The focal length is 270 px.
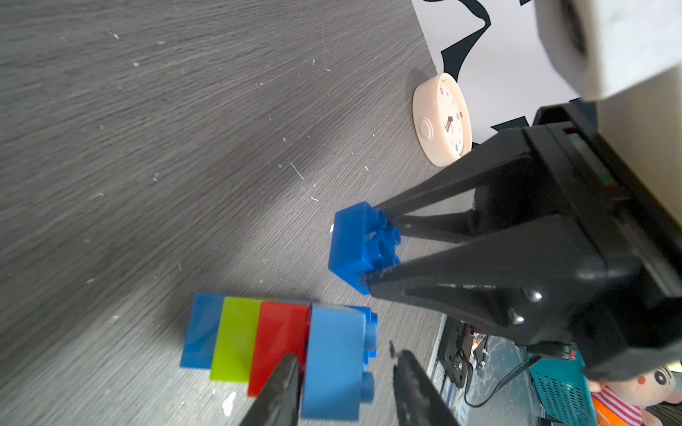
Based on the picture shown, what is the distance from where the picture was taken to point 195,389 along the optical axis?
0.485ft

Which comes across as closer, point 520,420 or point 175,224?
point 175,224

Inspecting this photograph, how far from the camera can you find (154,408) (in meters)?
0.134

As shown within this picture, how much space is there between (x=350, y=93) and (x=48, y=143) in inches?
9.22

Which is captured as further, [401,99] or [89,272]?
[401,99]

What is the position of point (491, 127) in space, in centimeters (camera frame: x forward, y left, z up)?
(53.5, -29.8, 15.9)

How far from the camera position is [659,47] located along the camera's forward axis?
5.2cm

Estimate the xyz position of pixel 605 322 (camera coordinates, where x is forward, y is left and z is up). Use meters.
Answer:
(0.083, -0.082, -0.032)

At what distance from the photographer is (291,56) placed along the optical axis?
0.233 m

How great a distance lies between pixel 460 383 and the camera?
0.355 m

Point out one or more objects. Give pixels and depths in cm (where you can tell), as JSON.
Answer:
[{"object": "light blue brick", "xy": [336, 372]}, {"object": "cream clock", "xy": [443, 120], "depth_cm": 36.2}]

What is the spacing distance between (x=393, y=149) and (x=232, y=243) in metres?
0.227

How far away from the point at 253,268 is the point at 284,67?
0.155 meters

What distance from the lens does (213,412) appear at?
0.152 m

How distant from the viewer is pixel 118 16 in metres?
0.146

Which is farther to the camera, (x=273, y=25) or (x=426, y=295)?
(x=273, y=25)

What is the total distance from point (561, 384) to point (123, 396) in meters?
0.700

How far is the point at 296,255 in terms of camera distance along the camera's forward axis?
209mm
